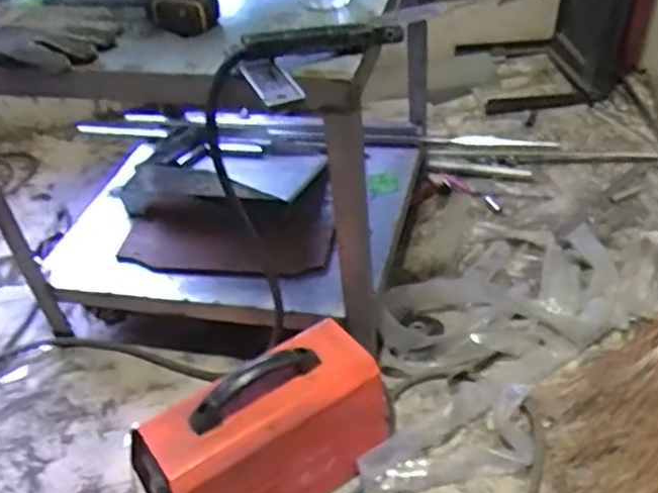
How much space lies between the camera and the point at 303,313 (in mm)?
1082

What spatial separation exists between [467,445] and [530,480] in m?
0.10

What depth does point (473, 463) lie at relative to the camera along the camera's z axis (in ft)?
3.29

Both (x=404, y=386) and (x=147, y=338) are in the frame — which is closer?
(x=404, y=386)

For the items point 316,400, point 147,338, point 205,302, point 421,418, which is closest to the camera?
point 316,400

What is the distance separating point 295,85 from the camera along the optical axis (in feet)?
2.70

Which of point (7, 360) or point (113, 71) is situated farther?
point (7, 360)

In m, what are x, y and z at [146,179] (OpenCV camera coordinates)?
(-0.348, -0.127, 1.337)

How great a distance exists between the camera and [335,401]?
2.929 feet

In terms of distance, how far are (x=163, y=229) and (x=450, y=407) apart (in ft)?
2.02

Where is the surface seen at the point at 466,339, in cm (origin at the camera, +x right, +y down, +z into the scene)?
(23.3, 15.9, 115.3)

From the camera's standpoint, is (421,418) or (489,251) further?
(489,251)

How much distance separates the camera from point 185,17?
3.016 feet

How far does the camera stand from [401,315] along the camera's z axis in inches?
48.51

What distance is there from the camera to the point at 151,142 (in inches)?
56.31

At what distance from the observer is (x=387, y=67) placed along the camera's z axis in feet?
5.95

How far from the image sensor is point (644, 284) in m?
1.26

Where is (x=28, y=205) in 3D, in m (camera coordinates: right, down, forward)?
(-0.688, -0.092, 1.612)

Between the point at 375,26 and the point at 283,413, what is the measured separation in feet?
1.62

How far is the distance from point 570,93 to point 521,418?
1.04 meters

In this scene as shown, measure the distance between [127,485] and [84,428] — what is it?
14.5cm

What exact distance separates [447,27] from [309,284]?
1.05 meters

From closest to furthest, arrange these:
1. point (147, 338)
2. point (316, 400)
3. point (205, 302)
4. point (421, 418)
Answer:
point (316, 400)
point (421, 418)
point (205, 302)
point (147, 338)
